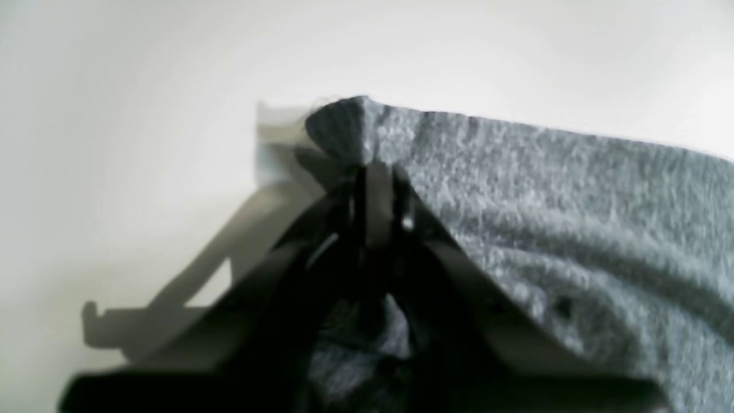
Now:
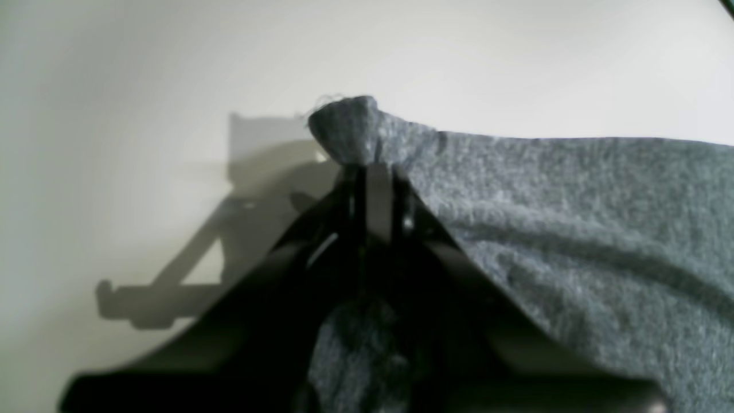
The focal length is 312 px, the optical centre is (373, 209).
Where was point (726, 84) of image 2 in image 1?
out of view
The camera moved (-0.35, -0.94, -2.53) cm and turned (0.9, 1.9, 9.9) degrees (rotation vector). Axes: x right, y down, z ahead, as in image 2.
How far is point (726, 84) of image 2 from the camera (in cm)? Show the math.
Same point in image 1: out of view, so can't triangulate
Depth ≈ 16.6 cm
